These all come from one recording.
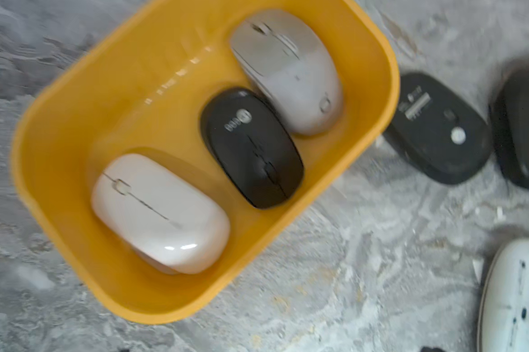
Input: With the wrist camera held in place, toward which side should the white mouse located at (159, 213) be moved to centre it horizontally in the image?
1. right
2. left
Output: 1
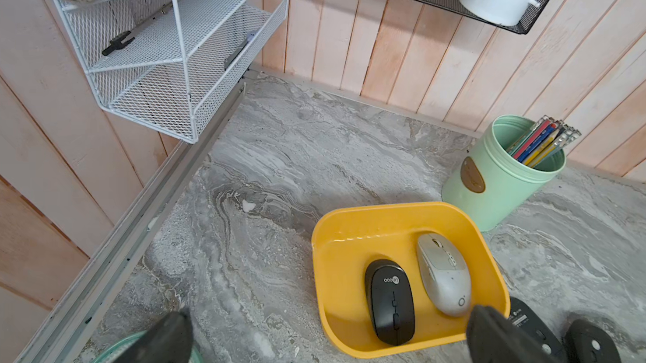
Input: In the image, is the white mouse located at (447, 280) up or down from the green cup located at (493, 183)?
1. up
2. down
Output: 2
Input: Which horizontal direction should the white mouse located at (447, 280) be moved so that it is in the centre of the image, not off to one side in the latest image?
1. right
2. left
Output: 2
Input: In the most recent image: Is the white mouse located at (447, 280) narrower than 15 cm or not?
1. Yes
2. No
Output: 1
